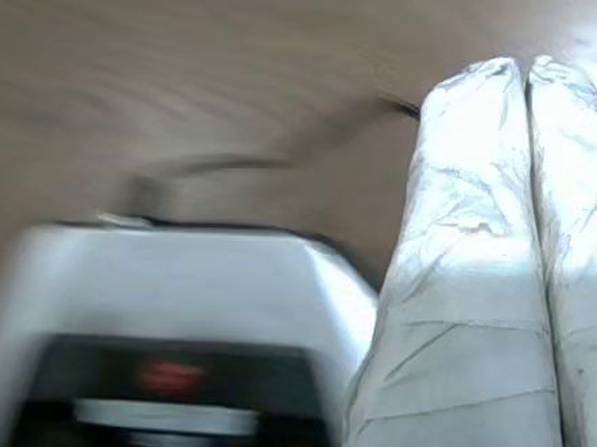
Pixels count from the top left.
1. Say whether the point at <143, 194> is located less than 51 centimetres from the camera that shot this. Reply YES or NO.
NO.
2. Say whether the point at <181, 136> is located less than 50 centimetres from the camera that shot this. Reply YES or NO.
NO.
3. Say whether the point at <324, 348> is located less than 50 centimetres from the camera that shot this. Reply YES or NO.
NO.
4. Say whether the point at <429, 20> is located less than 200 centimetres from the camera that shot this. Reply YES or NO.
YES.
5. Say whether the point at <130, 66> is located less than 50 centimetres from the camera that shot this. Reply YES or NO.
NO.
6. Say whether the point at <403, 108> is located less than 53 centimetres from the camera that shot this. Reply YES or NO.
NO.
